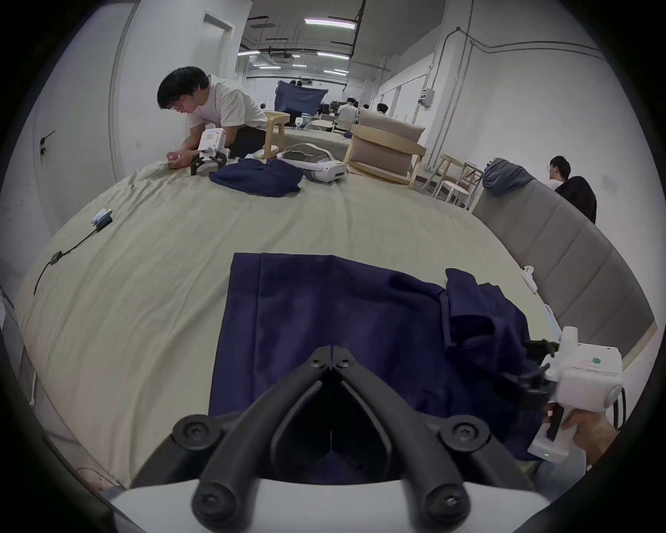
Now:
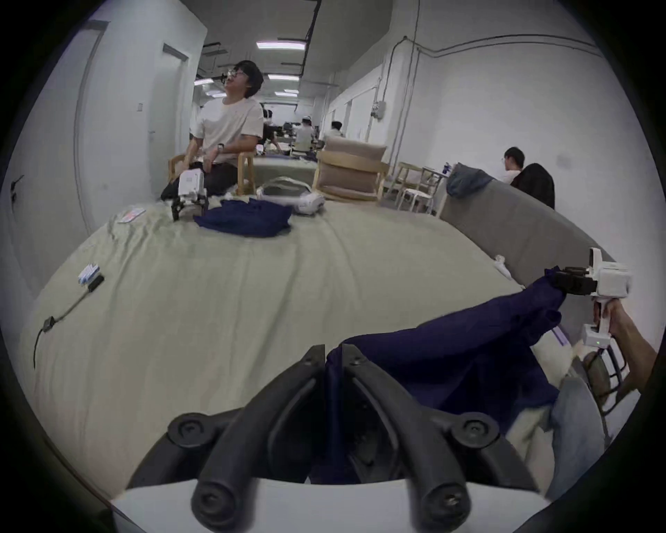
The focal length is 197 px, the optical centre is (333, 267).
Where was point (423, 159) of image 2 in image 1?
[466, 155]
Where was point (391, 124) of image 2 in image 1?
[437, 113]
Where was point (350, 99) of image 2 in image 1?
[399, 85]
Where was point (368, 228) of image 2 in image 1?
[386, 204]
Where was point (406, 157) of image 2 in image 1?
[449, 150]
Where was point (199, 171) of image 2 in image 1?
[221, 130]
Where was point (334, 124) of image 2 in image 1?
[380, 106]
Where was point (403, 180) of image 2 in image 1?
[443, 172]
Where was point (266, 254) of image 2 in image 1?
[264, 210]
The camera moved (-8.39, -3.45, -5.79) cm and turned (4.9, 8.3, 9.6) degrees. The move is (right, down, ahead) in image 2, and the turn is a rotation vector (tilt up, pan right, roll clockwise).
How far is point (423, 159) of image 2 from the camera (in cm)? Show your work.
Match in image 1: (466, 155)
Lens distortion: too large to triangulate
Depth ≈ 301.6 cm
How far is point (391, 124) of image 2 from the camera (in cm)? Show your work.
Match in image 1: (437, 113)
Lens distortion: too large to triangulate
Depth ≈ 291.2 cm
